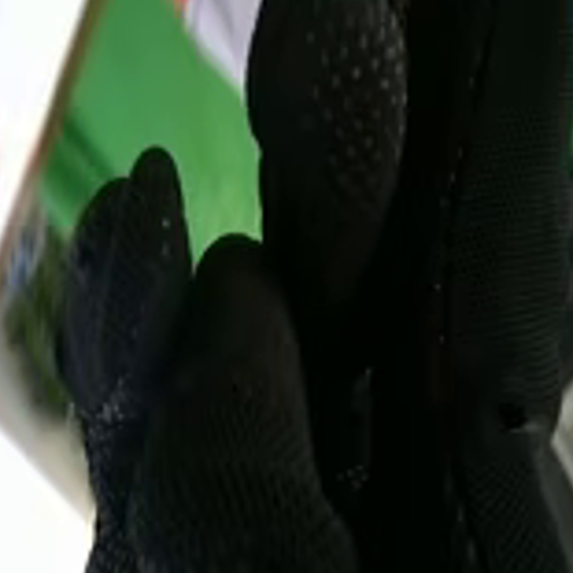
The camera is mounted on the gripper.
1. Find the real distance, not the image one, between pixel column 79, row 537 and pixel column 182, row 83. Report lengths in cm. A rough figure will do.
I'd say 133 cm.
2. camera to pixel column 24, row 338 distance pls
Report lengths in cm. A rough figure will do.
Roughly 193 cm from the viewpoint.
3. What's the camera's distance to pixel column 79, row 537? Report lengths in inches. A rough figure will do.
72 in, roughly.
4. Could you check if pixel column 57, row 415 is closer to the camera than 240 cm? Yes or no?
yes
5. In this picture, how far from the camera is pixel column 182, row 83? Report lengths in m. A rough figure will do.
I'd say 1.19 m.
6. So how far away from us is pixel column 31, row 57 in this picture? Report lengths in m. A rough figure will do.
Looks like 0.28 m.
